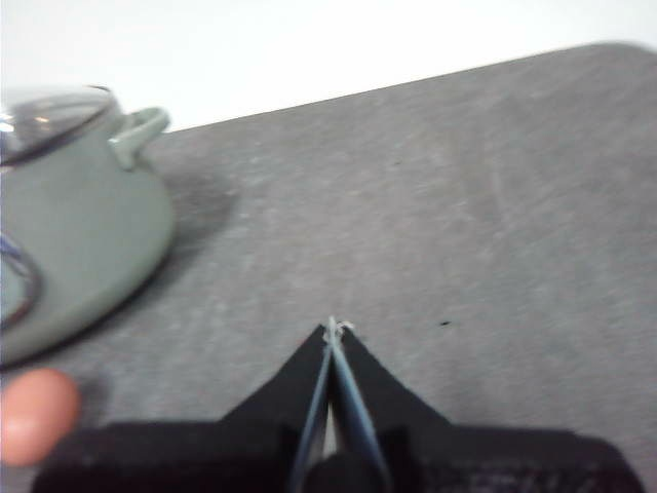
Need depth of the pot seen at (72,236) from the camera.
approximately 30.9cm
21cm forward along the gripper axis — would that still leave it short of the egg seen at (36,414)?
no
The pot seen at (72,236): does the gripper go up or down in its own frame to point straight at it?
down
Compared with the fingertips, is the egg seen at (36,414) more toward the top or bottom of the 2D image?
bottom
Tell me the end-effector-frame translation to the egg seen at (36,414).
16.4cm left, then 10.5cm down, then 8.8cm forward
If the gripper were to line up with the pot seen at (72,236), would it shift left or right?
left
